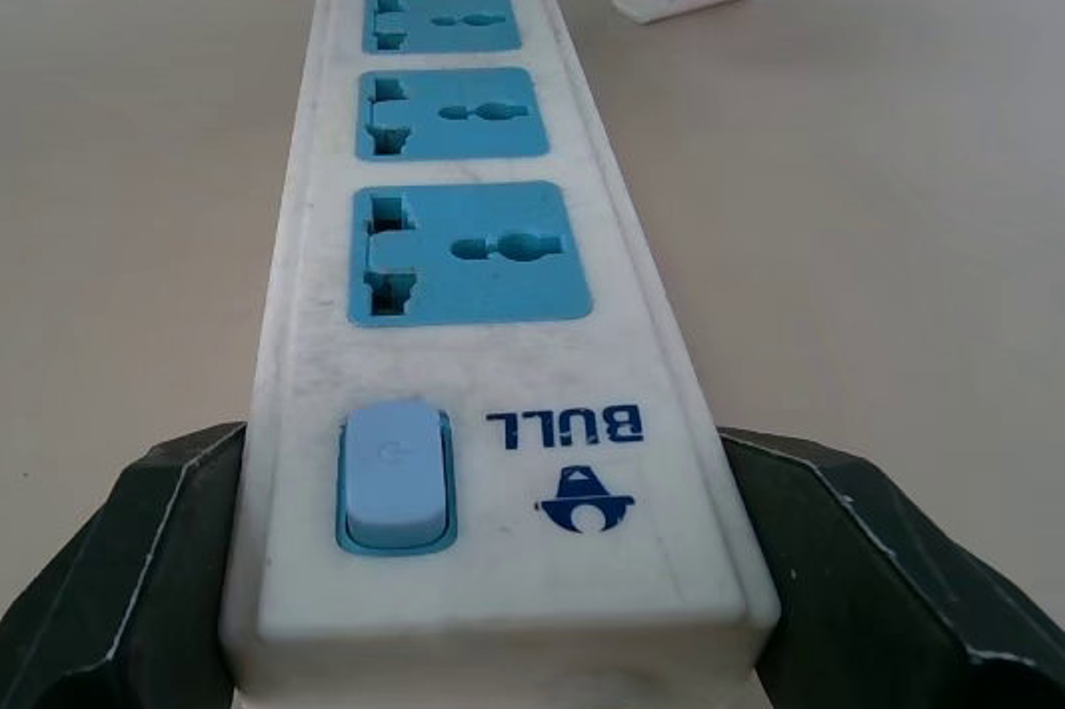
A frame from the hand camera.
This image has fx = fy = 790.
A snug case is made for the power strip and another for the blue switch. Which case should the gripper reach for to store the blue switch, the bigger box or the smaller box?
the smaller box
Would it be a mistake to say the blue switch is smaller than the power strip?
no
